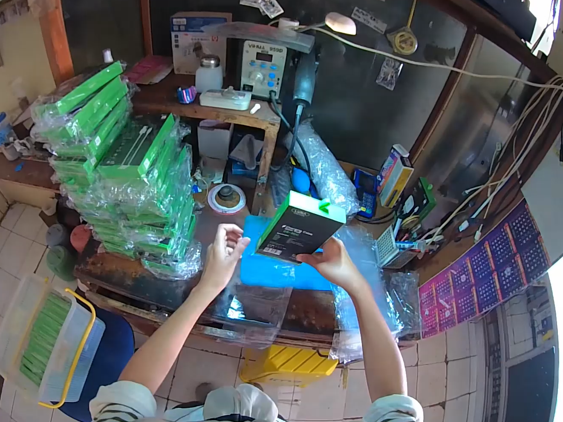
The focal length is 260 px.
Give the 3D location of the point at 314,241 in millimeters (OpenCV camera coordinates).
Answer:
(54, 48, 421)

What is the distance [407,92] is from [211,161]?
658 millimetres

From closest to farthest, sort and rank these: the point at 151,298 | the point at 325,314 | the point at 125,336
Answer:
the point at 151,298, the point at 325,314, the point at 125,336

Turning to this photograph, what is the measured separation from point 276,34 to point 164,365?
0.586m

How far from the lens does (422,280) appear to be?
65.5 cm

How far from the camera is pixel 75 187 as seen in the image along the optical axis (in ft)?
1.218

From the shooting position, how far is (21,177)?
594 millimetres

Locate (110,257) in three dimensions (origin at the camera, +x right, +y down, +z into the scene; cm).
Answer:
(-41.3, 11.6, 53.4)

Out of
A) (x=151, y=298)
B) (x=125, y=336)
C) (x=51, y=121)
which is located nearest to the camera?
(x=51, y=121)

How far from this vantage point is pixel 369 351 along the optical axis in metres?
0.361

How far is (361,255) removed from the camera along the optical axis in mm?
693

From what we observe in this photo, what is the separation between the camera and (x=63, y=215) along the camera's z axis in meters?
1.073

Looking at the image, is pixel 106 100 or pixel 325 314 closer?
pixel 106 100

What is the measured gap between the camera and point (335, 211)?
0.374 metres

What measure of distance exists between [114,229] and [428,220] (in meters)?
1.049

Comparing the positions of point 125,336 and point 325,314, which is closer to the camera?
point 325,314

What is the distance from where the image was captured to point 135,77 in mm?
485

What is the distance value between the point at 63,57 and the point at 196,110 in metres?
0.297

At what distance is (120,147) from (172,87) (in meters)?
0.193

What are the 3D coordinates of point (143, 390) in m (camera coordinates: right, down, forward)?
(-0.171, 0.243, 0.251)

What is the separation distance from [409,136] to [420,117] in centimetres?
7.6

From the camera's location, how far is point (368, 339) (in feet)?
1.193
